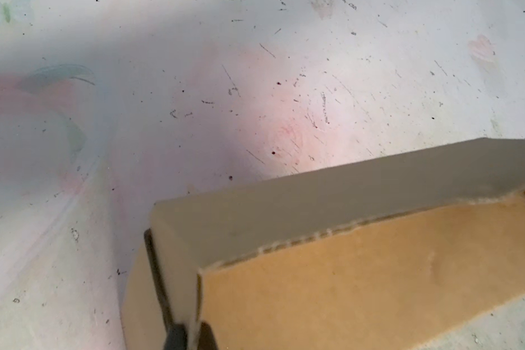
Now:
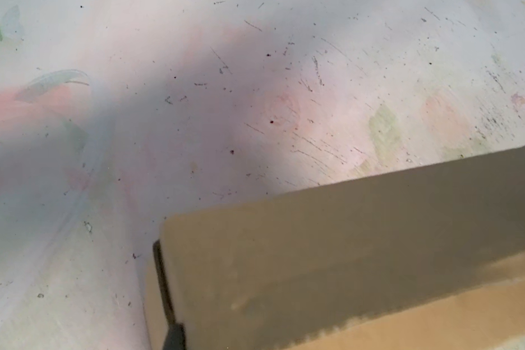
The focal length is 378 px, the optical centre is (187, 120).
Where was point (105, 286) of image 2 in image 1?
[84, 299]
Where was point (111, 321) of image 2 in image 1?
[86, 337]
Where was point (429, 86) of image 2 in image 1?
[429, 140]
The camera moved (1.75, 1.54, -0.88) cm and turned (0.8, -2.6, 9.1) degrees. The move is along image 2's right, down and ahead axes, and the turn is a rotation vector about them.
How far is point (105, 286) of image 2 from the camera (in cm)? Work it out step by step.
In image 1: (84, 299)
Lens distortion: small, but non-square pixels can throw off triangulation
Depth by eye ≈ 24.6 cm
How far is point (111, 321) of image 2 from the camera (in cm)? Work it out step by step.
In image 1: (86, 337)
Lens distortion: small, but non-square pixels can throw off triangulation
Depth by eye ≈ 23.9 cm
